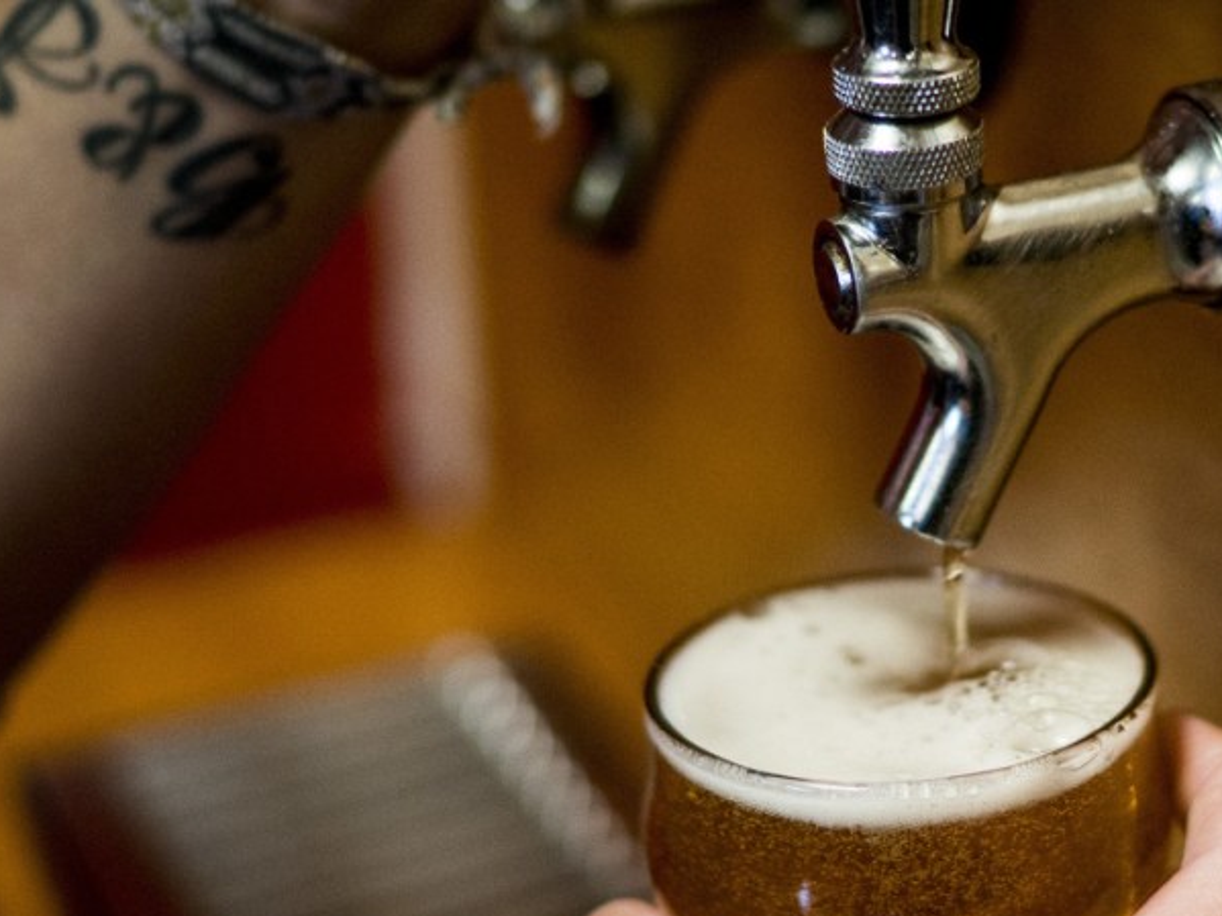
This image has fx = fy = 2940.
- How long is the beer foam head near [902, 698] at its longest point in cm?
- 8.2 cm, roughly.
- Tell me the distance from the viewpoint to the glass of beer near [896, 825]. Report lengths in cm.
- Estimated at 45.3 cm.
- How far is the beer foam head near [902, 698] from me, looking through this camera in cm?
- It's about 49.3 cm away.
- Give the depth of the tap faucet spout near [1047, 262] relative to the camera. Report lengths in cm.
- Around 44.1 cm.
